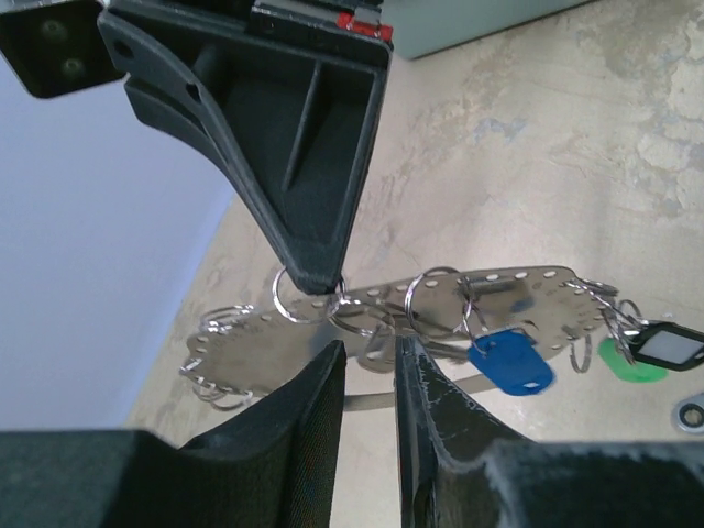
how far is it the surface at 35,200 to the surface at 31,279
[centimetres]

9.6

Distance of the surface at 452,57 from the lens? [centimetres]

54.6

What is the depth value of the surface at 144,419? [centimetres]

62.1

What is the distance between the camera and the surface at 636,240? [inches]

12.3

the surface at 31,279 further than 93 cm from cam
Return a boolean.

False

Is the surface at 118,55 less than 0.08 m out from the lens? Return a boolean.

False

